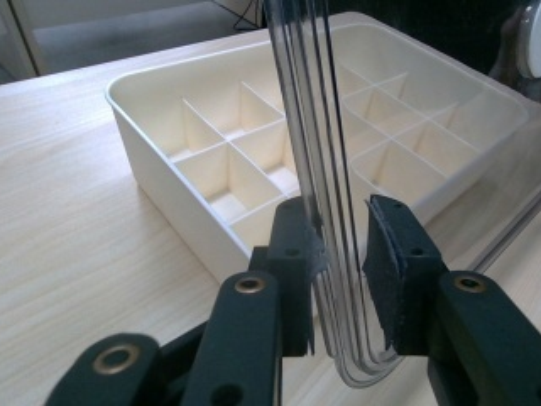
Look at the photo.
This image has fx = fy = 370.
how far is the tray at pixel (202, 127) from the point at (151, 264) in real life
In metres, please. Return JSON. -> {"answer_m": 0.109}
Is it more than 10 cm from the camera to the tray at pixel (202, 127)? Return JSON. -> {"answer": true}
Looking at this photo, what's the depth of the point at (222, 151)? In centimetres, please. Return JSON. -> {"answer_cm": 26.6}
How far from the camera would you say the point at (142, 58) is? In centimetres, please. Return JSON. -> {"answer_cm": 43.0}
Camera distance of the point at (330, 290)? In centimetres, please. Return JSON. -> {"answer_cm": 9.0}
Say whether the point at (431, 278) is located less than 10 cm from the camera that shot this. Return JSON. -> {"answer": true}
